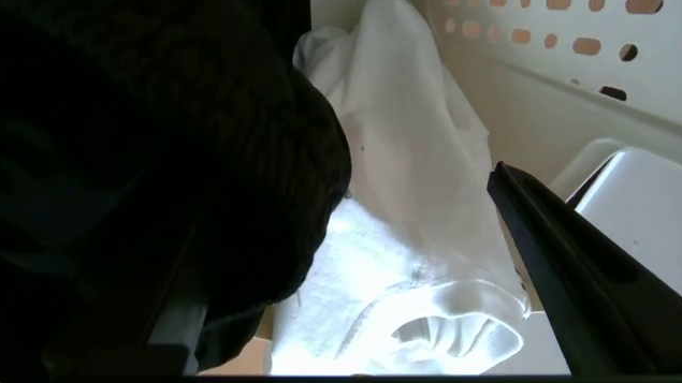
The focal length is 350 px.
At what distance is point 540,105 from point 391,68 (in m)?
0.15

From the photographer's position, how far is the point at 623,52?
28.0cm

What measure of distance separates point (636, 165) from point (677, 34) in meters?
0.10

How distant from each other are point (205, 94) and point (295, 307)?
0.16 m

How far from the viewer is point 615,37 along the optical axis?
0.28 meters

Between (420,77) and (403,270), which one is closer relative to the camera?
(403,270)

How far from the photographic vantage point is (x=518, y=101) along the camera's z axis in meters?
0.35

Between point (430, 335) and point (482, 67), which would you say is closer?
point (430, 335)

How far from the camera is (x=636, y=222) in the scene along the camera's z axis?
0.907 ft

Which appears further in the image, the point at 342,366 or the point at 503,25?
the point at 503,25

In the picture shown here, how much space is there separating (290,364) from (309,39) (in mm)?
294

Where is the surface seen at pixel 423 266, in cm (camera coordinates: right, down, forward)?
(4.8, 4.4, 20.4)

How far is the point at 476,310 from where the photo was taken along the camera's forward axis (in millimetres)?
216

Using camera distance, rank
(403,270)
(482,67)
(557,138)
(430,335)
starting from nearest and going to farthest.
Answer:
(403,270) < (430,335) < (557,138) < (482,67)

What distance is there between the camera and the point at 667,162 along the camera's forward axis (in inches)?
10.37

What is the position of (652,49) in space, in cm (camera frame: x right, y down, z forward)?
(23.7, -10.8, 26.4)

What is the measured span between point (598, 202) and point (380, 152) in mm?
205

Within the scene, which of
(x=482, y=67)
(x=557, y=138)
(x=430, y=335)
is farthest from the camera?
(x=482, y=67)

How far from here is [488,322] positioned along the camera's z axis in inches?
9.44

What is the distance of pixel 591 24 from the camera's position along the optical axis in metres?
0.30

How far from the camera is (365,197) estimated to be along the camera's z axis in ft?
0.68

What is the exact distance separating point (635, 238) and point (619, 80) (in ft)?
0.42

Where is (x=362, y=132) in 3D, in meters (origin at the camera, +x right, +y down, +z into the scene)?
(0.015, -0.041, 0.243)
